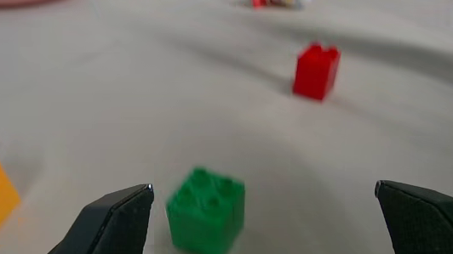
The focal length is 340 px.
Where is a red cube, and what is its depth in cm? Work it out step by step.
Pixel: (318, 61)
Endpoints: (310, 97), (321, 45)
Size in the image = sqrt((321 - 310)**2 + (97 - 45)**2) = 53 px
Actual size ~ 4.7 cm
Distance = focal length * actual size / size in the image = 340 * 4.7 / 53 = 30.2 cm
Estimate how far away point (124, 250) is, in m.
0.08
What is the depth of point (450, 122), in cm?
29.4
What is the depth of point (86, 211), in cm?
7.4
